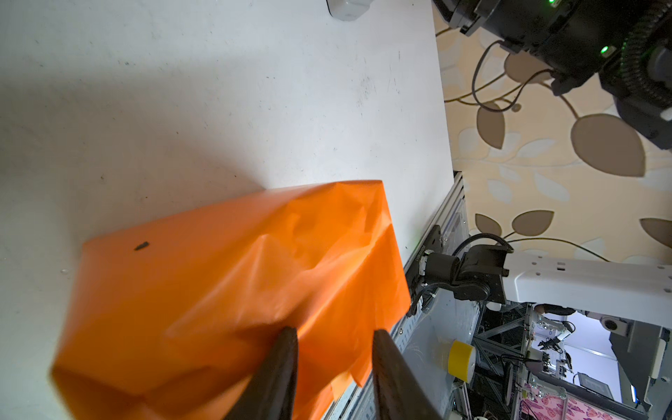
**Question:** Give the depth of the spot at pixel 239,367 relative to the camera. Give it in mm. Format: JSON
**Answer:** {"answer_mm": 82}

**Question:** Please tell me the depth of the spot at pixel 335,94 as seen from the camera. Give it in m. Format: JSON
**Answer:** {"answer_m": 0.281}

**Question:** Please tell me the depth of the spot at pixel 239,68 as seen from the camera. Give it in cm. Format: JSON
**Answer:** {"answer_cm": 19.8}

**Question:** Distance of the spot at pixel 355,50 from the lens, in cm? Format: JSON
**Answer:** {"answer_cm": 30.4}

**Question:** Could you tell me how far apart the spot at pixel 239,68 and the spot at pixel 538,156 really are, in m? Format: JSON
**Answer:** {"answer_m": 0.645}

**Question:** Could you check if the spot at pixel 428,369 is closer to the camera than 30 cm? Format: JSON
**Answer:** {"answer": false}

